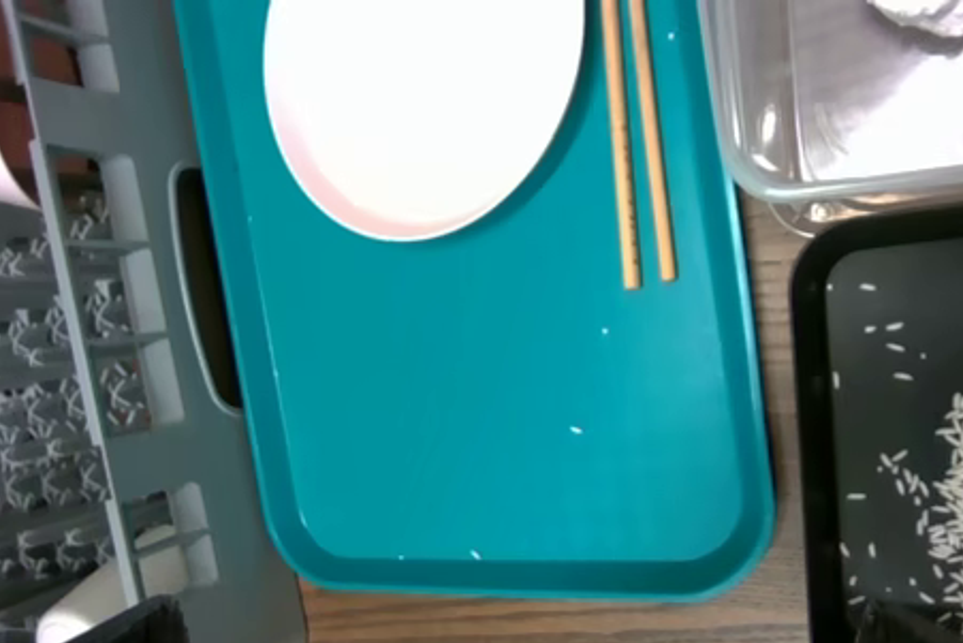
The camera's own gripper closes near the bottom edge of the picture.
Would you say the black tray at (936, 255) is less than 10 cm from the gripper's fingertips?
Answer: no
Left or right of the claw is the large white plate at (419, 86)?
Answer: left
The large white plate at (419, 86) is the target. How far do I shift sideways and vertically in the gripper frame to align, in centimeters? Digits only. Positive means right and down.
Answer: -5.3, -6.2
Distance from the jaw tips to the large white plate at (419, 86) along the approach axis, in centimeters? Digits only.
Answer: 31.3
